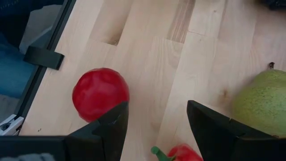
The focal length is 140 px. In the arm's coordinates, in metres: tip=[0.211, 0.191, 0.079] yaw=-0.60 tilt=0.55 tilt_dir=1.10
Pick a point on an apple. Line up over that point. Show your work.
Apple: pixel (100, 93)
Where the gripper would land: (156, 106)
Error right in the image ≈ -0.058 m
Error up in the image ≈ 0.014 m
Image right, in the arm's axes = (cos(yaw), sin(yaw)) = (cos(-0.60), sin(-0.60)) = (0.825, -0.565)
Image up, in the arm's axes = (-sin(yaw), cos(yaw)) = (0.565, 0.825)
Move = error right · image right + error up · image up = -0.058 · (0.825, -0.565) + 0.014 · (0.565, 0.825) = (-0.040, 0.044) m
Target = tip + move = (0.211, 0.191) + (-0.040, 0.044) = (0.171, 0.235) m
Length of the move = √((-0.040)² + 0.044²) = 0.059 m
Lined up before moving (within 0.02 m)? 0.059 ≥ 0.02, so no
